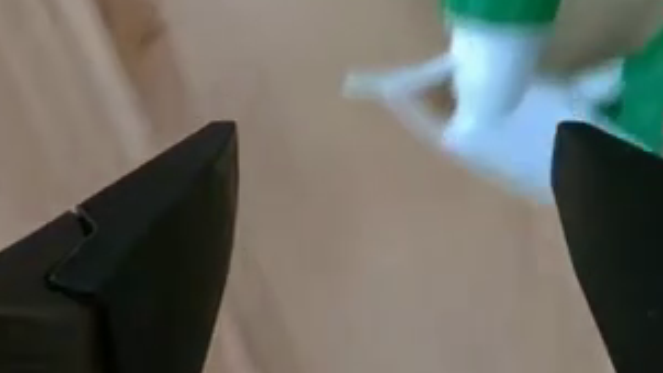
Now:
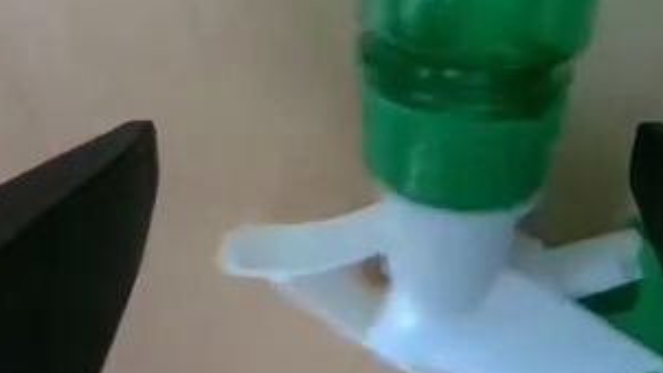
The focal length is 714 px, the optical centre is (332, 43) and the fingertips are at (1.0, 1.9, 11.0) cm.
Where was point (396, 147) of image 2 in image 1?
out of view
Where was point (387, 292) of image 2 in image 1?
[455, 110]
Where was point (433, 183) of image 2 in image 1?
[489, 6]
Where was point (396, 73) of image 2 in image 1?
out of view
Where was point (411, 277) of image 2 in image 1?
[471, 87]
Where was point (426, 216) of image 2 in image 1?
[485, 31]
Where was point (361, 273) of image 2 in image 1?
[437, 100]
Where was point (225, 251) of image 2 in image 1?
[345, 85]
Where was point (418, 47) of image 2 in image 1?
out of view
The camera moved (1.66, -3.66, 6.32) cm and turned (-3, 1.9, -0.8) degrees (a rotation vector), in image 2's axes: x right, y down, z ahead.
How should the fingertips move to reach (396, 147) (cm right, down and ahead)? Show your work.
Same point in image 1: out of view, so can't triangulate
Depth: about 10.0 cm
Right of the camera = (x - centre x) * depth / focal length = (396 - 332) * 10.0 / 714 = 0.9 cm
Down from the camera = (y - centre y) * depth / focal length = (147 - 43) * 10.0 / 714 = 1.5 cm
Offset = (right, down, depth) - fingertips = (0.9, 1.5, 10.0) - (1.0, 1.9, 11.0) = (-0.1, -0.4, -1.0) cm
Between the fingers? yes
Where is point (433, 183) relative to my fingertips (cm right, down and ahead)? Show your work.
Same point in image 1: (489, 6)
Lens distortion: small
With the camera's turn undone = (489, 6) rotated by (3, -1.9, 0.8) degrees = (466, -29)
Disparity in y = -29 - 183 = -212 px
Pixels from centre = -29 - 43 = -72 px
Depth = (focal length * move down - pixels from centre * move ahead) / disparity = (714 * (-3.66) - (-72) * 6.32) / (-212) = (-2613.24 - (-455.04)) / (-212) = -2158.2 / (-212) = 10.2 cm
Right of the camera = (x - centre x) * depth / focal length = (433 - 332) * 10.2 / 714 = 1.4 cm
Down from the camera = (y - centre y) * depth / focal length = (183 - 43) * 10.2 / 714 = 2.0 cm
Offset = (right, down, depth) - fingertips = (1.4, 2.0, 10.2) - (1.0, 1.9, 11.0) = (0.4, 0.1, -0.8) cm
Between the fingers? yes
